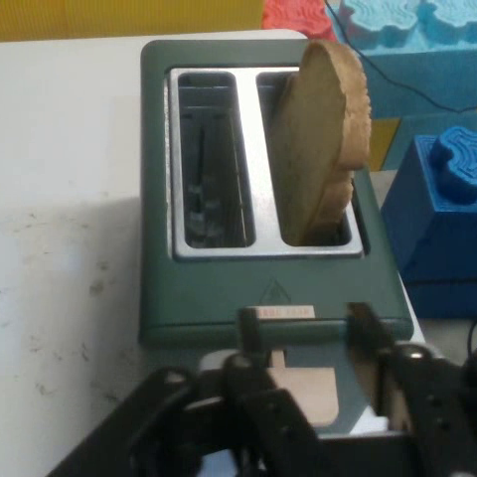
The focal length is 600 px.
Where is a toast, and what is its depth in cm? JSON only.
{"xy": [325, 128], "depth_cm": 30.4}
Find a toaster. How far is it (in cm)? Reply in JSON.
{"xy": [175, 298], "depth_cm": 27.4}
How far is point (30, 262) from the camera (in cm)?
47.1
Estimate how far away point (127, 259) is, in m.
0.477
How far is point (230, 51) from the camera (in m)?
0.383
